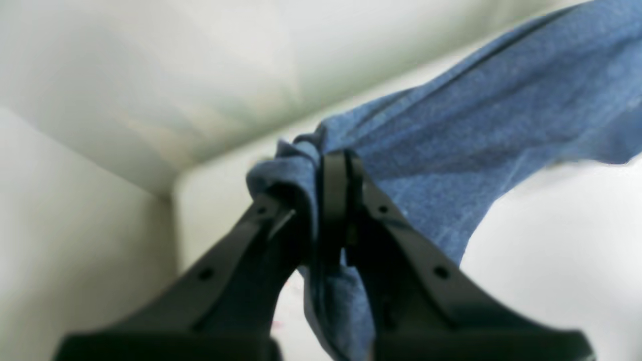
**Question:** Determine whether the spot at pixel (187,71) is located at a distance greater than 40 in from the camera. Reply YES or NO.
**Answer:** NO

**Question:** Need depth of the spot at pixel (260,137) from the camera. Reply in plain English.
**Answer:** Seen from the camera, the spot at pixel (260,137) lies at a depth of 27.3 in.

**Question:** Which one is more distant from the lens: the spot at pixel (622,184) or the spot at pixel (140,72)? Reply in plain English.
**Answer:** When the spot at pixel (622,184) and the spot at pixel (140,72) are compared by camera distance, the farther is the spot at pixel (140,72).

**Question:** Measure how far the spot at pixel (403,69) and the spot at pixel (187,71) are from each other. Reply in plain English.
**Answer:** The distance of the spot at pixel (403,69) from the spot at pixel (187,71) is about 18.5 in.

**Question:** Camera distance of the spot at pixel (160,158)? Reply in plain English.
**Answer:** Along the camera's viewing axis, the spot at pixel (160,158) is 25.9 in out.

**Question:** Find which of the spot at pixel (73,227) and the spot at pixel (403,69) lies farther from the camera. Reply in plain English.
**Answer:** Of the spot at pixel (73,227) and the spot at pixel (403,69), the one sitting further away is the spot at pixel (403,69).

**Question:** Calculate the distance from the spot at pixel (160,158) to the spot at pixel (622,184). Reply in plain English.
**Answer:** The segment joining the spot at pixel (160,158) and the spot at pixel (622,184) has a length of 35.0 in.

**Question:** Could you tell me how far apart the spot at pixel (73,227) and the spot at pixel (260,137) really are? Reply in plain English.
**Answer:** The vector from the spot at pixel (73,227) to the spot at pixel (260,137) has a length of 16.5 in.

